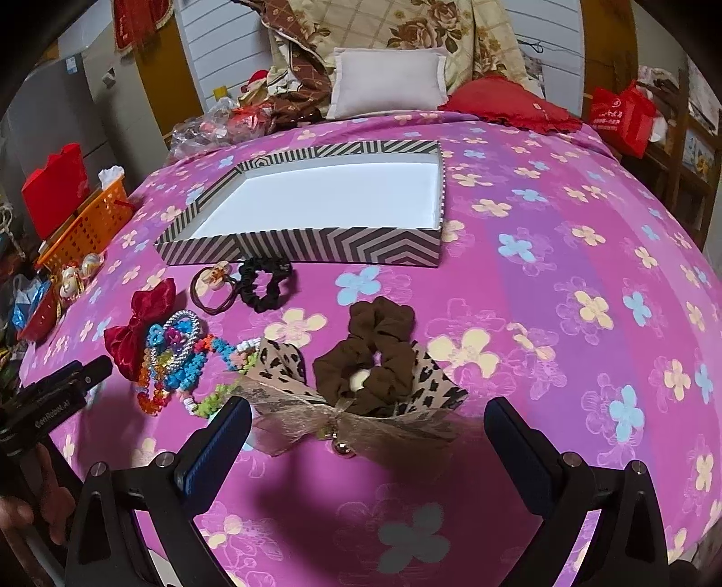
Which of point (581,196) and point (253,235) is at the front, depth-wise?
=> Point (253,235).
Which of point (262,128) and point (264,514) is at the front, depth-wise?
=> Point (264,514).
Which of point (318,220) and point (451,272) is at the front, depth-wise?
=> Point (451,272).
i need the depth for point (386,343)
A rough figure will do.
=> 16 cm.
